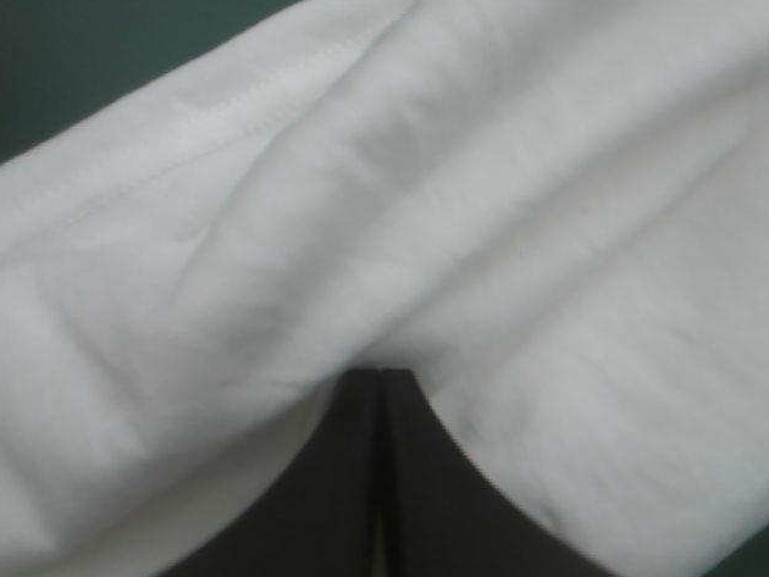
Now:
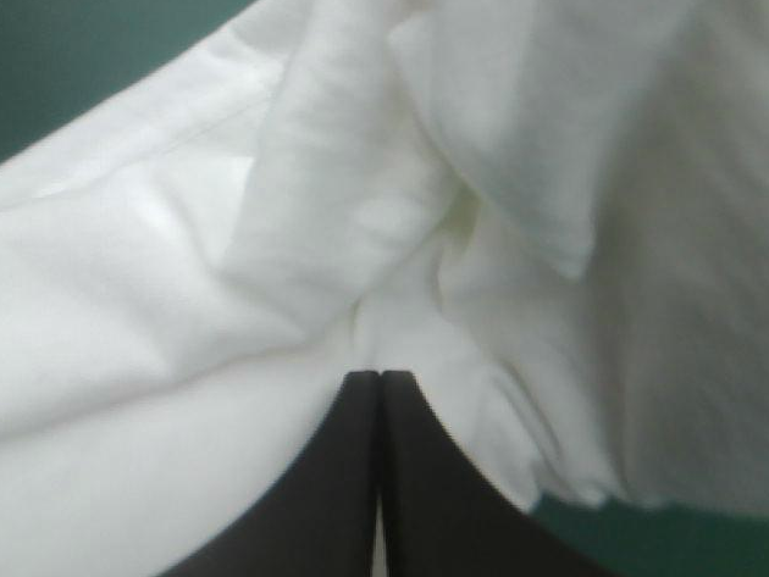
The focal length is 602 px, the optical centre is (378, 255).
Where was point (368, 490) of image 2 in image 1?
on the gripper
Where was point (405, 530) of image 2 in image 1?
on the gripper
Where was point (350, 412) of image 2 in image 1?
on the gripper
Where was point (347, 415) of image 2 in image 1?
on the gripper
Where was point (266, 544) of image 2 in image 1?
on the gripper
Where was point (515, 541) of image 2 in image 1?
on the gripper
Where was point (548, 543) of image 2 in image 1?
on the gripper
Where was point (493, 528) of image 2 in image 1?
on the gripper
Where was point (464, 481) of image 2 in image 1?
on the gripper
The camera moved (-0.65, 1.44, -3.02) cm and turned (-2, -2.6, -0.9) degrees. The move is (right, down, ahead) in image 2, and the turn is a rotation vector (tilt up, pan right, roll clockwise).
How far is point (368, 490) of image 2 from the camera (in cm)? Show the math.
In image 1: it moves with the camera, so can't triangulate
Depth: about 7.8 cm
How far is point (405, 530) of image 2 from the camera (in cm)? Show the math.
In image 1: it moves with the camera, so can't triangulate
Depth: about 6.7 cm
